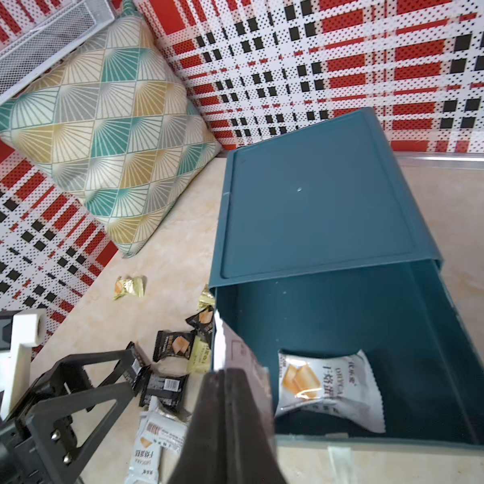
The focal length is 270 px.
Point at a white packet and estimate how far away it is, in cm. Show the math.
Pixel: (325, 385)
Edge pixels: (279, 386), (379, 392)
Apparent size = sqrt((379 - 279)^2 + (392 - 386)^2) = 100 px
True size: about 7.7 cm
Distance = focal length * true size / apparent size = 270 * 7.7 / 100 = 20.8 cm
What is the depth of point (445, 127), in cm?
51.5
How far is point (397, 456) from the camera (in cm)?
30.5
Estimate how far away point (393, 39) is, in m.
0.45
